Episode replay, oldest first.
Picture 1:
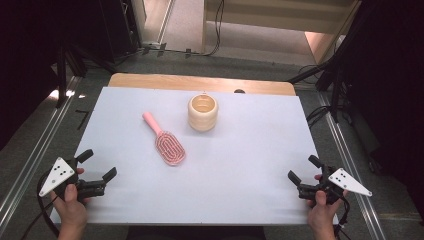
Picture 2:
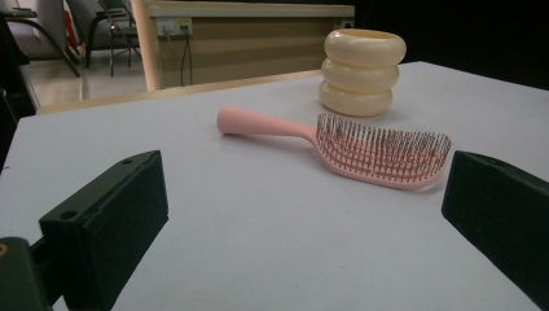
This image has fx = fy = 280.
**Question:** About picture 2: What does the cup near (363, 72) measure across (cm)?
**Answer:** 10

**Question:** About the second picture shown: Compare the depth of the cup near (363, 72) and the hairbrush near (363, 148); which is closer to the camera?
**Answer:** hairbrush

